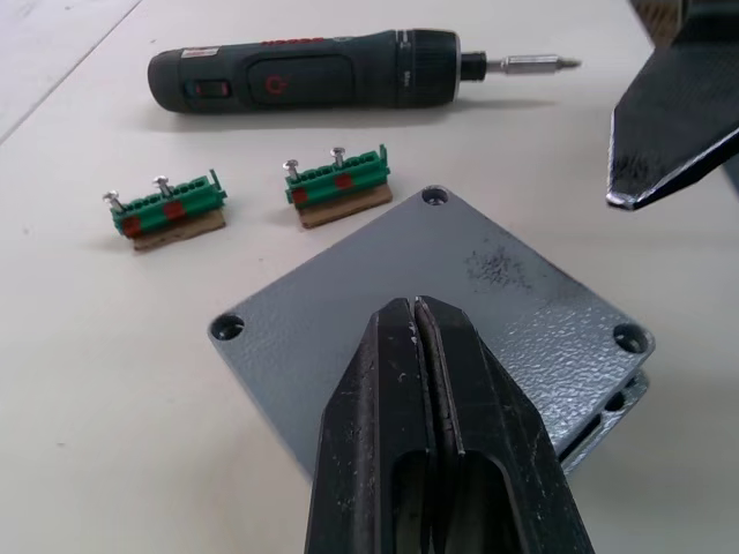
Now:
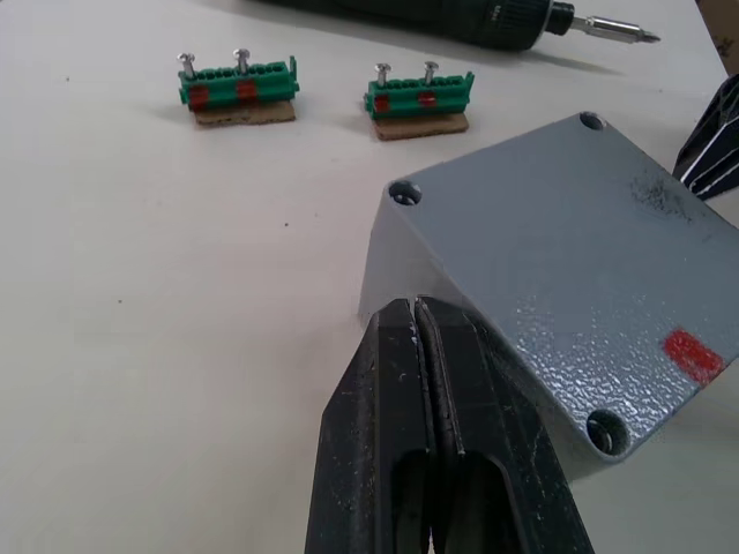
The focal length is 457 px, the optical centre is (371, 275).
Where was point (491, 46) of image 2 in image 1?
[415, 107]
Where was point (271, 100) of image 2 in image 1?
[200, 213]
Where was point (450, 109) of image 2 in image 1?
[371, 183]
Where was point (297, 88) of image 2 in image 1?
[224, 195]
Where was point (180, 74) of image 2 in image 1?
[111, 210]
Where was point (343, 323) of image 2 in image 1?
[265, 430]
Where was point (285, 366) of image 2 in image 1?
[208, 484]
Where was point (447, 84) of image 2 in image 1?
[360, 163]
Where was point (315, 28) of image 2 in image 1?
[246, 128]
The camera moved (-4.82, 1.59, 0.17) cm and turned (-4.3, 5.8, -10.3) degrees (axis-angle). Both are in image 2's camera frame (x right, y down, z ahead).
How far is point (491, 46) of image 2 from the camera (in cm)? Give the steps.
Match in image 1: (415, 107)
Lens distortion: small
With the camera's turn undone = (415, 107) rotated by (4.3, -5.8, 10.3) degrees = (403, 75)
Disparity in x = 403 − 491 = -88 px
Pixels from centre = 403 − 371 = 32 px
Depth = (focal length × move right − pixels from centre × move ahead) / disparity = (457 × (-4.82) − 32 × 0.17) / (-88) = (-2202.74 − 5.44) / (-88) = -2208.18 / (-88) = 25.1 cm
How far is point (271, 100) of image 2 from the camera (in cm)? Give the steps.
Match in image 1: (200, 213)
Lens distortion: small
With the camera's turn undone = (200, 213) rotated by (4.3, -5.8, 10.3) degrees = (160, 138)
Disparity in x = 160 − 271 = -111 px
Pixels from centre = 160 − 371 = -211 px
Depth = (focal length × move right − pixels from centre × move ahead) / disparity = (457 × (-4.82) − (-211) × 0.17) / (-111) = (-2202.74 − (-35.87)) / (-111) = -2166.87 / (-111) = 19.5 cm
